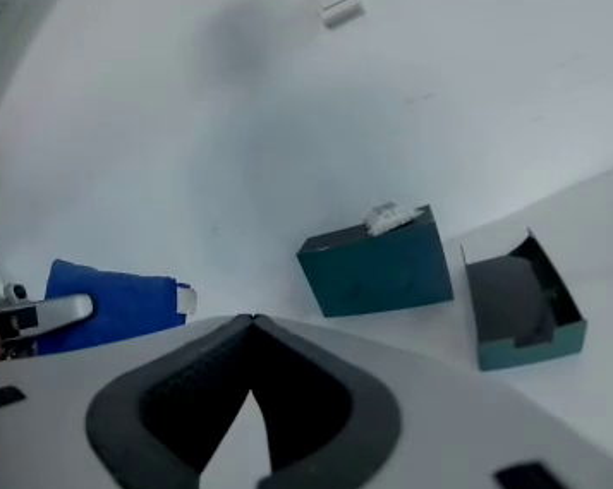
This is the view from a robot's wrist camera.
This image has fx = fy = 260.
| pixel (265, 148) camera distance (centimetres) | 56.3 |
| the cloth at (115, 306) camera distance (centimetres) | 20.7 |
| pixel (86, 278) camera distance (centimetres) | 20.5 |
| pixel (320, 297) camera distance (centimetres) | 50.1 |
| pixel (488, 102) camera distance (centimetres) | 44.9 |
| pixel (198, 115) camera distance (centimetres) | 55.2 |
